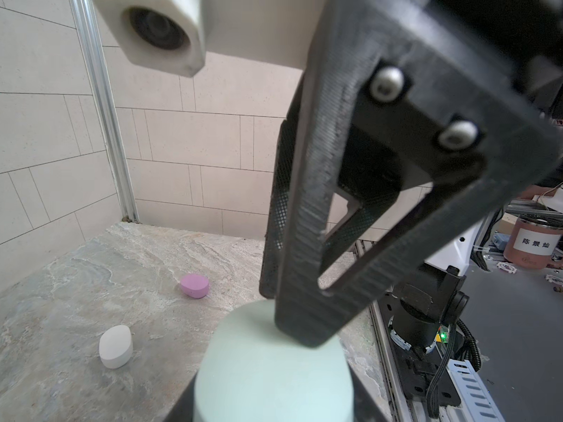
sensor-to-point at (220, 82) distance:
59.6 cm
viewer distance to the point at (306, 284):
6.8 cm
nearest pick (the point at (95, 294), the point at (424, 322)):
The point at (424, 322)
